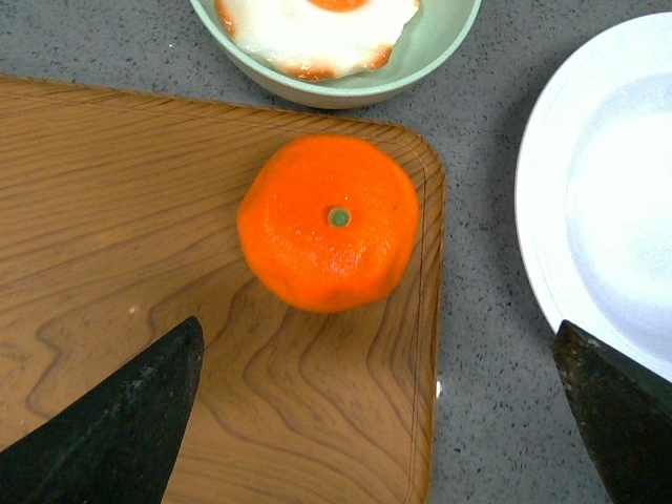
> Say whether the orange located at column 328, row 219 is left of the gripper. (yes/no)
yes
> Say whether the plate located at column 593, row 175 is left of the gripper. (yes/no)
no
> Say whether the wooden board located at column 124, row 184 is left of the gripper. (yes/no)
yes
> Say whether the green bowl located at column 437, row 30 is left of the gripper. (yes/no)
no
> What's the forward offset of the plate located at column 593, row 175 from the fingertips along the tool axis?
0.150 m ahead.
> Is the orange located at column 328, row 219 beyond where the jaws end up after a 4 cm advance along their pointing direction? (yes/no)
yes
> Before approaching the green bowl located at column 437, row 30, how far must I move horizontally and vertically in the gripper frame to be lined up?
It's 0.039 m right and 0.061 m up.
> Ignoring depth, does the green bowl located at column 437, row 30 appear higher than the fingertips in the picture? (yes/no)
Yes.
